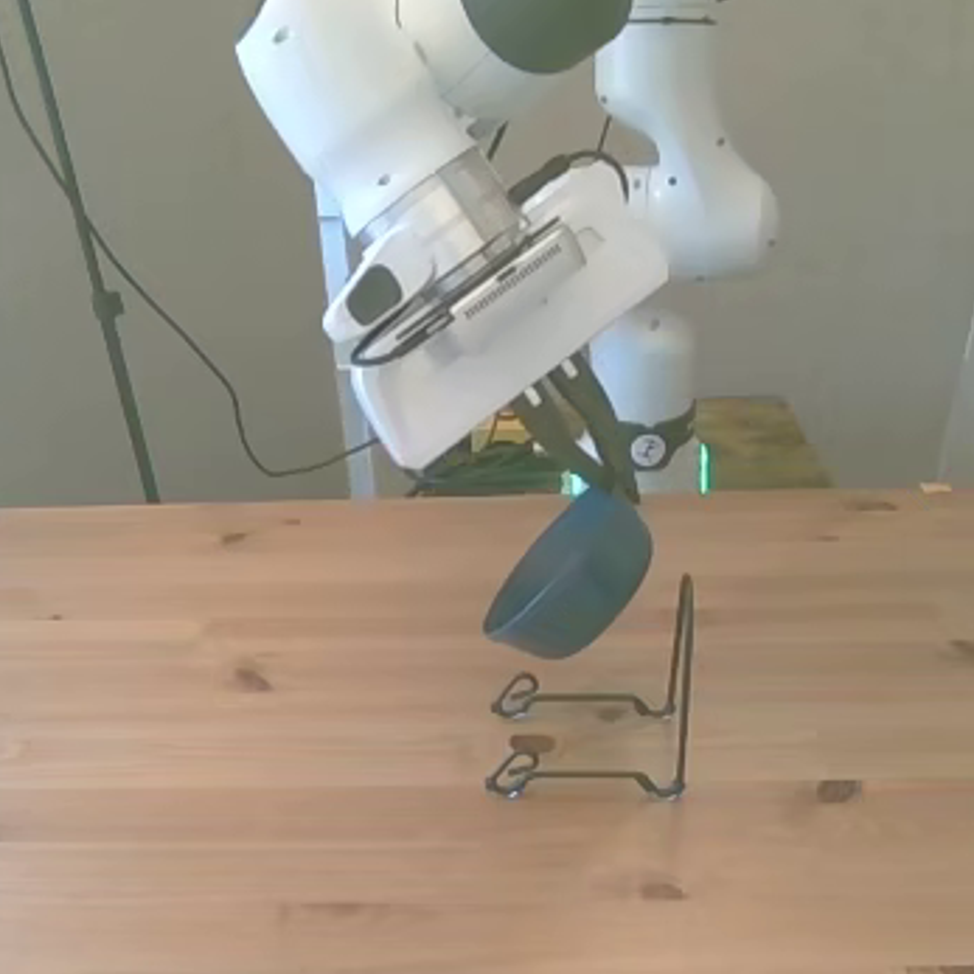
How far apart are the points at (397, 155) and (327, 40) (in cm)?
6.5
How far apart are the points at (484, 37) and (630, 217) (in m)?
0.127
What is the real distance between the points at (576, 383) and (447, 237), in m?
0.118
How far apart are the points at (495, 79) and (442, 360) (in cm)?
15.4
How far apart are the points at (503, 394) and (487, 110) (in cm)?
16.2
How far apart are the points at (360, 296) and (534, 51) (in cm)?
15.6
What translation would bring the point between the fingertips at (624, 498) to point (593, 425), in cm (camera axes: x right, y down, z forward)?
-2.2, -4.2, -2.4
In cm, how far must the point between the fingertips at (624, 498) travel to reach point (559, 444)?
5.8
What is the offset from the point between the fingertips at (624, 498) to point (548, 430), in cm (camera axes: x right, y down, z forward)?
-4.9, -3.8, -2.9
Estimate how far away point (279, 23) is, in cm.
56.0
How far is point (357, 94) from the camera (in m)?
0.567
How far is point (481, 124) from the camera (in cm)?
64.9
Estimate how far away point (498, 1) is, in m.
0.558
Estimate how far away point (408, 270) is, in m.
0.596
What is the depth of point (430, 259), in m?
0.594
